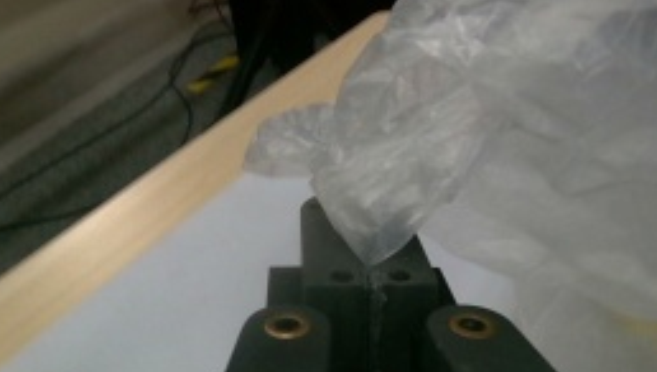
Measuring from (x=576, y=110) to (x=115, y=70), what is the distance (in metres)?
1.834

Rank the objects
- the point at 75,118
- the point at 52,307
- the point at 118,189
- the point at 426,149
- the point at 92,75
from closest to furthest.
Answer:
the point at 426,149
the point at 52,307
the point at 118,189
the point at 75,118
the point at 92,75

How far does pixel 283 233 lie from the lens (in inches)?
15.11

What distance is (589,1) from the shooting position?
0.105 m

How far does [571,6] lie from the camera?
107 mm

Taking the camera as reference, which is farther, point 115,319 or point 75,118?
point 75,118

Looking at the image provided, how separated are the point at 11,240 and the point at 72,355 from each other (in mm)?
1100

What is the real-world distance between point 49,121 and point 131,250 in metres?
1.362

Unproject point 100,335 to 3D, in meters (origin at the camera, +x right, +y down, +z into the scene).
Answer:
(-0.139, 0.091, 0.326)

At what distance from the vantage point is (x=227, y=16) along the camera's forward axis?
199.6 centimetres

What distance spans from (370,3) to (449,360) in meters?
1.454

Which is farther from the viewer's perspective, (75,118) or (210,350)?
(75,118)

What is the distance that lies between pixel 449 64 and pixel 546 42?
1.8 cm

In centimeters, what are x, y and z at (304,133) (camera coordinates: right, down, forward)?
(-0.6, -1.2, 12.7)

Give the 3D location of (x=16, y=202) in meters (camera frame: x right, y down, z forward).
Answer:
(-0.781, 0.041, 1.332)

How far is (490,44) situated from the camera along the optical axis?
108 millimetres

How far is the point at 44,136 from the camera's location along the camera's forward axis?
1.513 metres

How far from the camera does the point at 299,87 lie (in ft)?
1.780

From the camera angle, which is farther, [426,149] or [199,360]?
[199,360]

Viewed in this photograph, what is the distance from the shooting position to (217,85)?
66.62 inches

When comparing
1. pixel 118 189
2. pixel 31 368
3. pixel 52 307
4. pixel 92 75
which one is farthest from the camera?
pixel 92 75

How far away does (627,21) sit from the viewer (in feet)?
0.340

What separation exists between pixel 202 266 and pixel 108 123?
1336 mm
